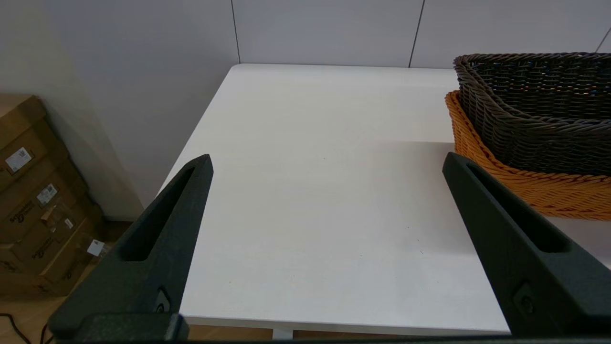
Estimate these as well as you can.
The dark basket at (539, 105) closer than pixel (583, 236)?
No
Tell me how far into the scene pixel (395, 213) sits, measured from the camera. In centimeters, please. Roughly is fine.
~38cm
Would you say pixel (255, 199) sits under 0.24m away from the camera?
No
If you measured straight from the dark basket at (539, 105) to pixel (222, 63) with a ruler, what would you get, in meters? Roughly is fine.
~0.64m
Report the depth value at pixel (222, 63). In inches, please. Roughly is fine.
~29in
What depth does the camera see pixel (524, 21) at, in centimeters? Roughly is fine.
~66cm
